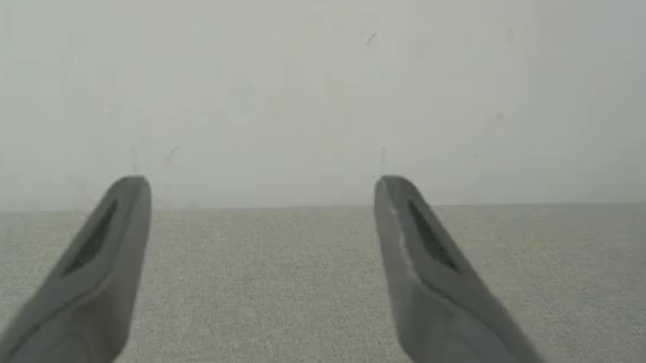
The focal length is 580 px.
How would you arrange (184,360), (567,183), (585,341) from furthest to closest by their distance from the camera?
(567,183) → (585,341) → (184,360)

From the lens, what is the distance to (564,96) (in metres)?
0.621

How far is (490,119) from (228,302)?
376 millimetres

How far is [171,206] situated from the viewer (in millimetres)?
601

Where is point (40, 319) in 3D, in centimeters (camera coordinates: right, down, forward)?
(-3.6, 1.8, 7.4)

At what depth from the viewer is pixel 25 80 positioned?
1.682 feet

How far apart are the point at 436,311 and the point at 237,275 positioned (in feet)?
1.034

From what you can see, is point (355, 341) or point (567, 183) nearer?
point (355, 341)

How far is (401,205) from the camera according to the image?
0.096m

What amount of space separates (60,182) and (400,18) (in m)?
0.371

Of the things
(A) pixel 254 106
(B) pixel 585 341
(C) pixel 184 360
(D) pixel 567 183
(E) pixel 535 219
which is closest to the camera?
(C) pixel 184 360

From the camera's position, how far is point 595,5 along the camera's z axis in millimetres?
579

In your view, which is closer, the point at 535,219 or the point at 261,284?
the point at 261,284

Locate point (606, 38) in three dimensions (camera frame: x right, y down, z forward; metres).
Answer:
(0.289, -0.146, 0.597)

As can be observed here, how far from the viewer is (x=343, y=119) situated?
0.589 metres

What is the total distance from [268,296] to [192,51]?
0.266 m

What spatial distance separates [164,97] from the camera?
21.41 inches

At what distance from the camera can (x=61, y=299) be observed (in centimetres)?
7.7

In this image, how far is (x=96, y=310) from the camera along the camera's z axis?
0.080 m

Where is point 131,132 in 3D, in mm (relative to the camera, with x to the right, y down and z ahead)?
(-188, -47, 556)

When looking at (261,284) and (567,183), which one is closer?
(261,284)

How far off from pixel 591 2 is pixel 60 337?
61.7cm

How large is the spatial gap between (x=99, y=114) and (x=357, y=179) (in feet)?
0.890
